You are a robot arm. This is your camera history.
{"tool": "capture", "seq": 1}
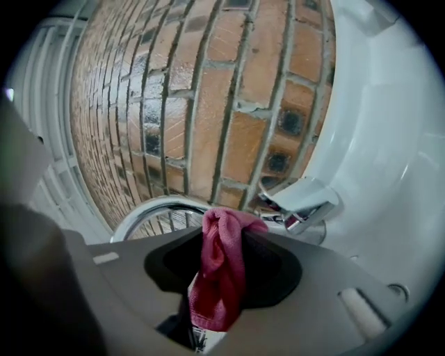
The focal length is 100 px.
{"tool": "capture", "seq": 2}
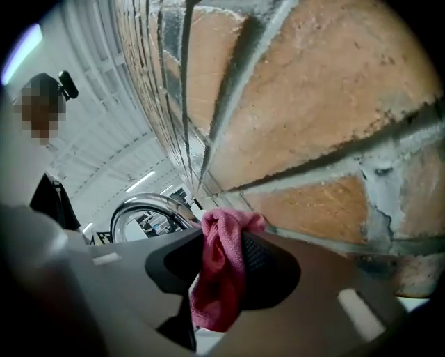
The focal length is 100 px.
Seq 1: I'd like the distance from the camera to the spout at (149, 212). I'd say 109 millimeters.
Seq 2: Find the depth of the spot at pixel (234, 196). The depth is 156 millimeters.
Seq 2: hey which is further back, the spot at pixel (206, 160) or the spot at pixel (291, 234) The spot at pixel (206, 160) is further away.
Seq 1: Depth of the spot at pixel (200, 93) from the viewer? About 135 millimeters.
